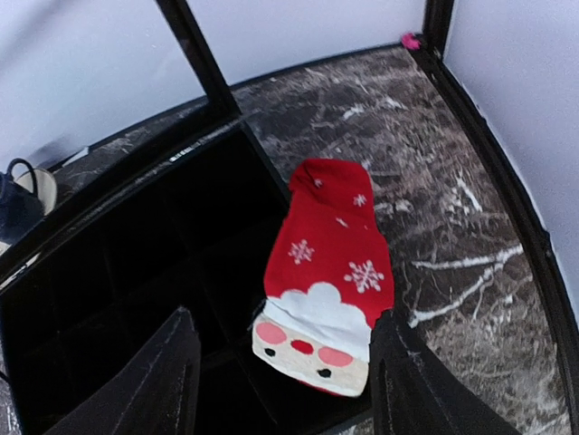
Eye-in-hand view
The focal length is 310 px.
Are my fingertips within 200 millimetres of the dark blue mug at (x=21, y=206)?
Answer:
No
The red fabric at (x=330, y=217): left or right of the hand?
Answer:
Right
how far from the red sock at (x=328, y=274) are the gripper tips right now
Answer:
Roughly 107 millimetres
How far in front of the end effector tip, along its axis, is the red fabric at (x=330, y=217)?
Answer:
Roughly 124 millimetres
